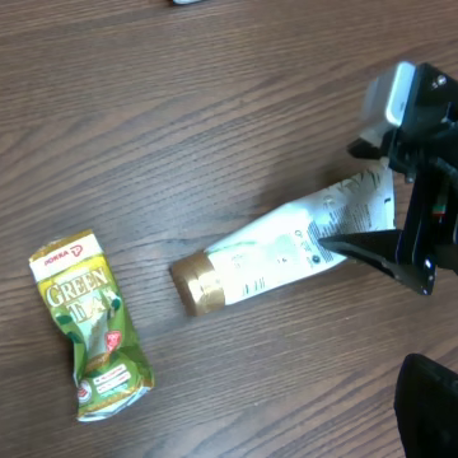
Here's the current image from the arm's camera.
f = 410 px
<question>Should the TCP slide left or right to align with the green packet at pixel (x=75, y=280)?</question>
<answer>Left.</answer>
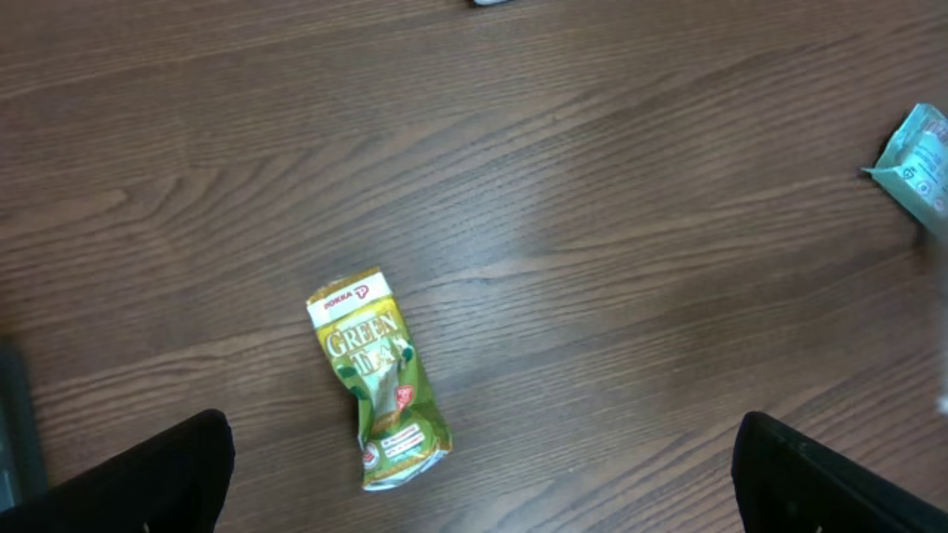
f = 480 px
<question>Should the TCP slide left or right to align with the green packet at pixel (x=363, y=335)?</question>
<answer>Left.</answer>
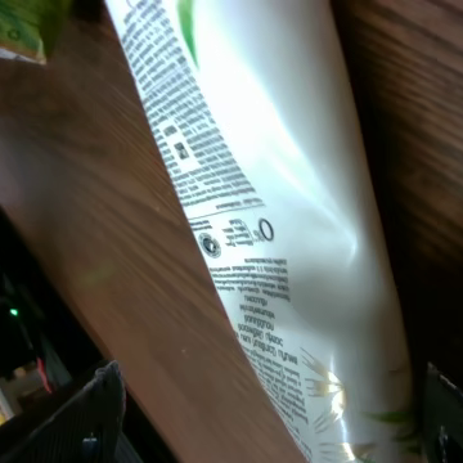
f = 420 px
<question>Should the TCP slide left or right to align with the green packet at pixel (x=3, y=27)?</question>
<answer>Left.</answer>
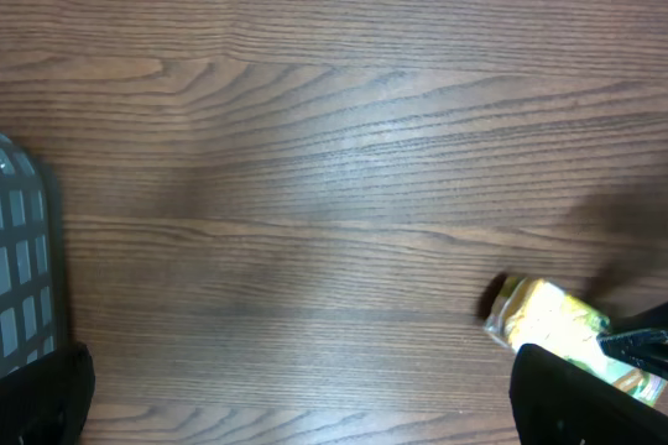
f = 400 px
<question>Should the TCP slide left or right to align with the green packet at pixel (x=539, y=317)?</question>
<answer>Right.</answer>
